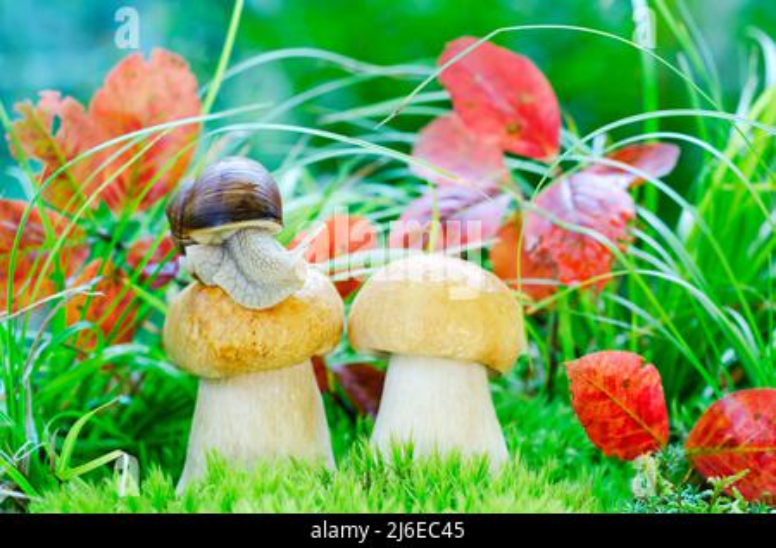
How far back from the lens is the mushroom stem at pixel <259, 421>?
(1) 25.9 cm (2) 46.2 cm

(2) 46.2 cm

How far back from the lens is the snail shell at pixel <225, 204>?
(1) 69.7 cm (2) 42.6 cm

(2) 42.6 cm

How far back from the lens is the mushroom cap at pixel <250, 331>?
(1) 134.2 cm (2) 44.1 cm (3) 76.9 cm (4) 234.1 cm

(2) 44.1 cm

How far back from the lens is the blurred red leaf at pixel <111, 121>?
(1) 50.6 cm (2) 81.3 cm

(1) 50.6 cm

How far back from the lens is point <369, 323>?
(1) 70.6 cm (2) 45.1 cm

(2) 45.1 cm

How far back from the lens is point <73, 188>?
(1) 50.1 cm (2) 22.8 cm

(1) 50.1 cm

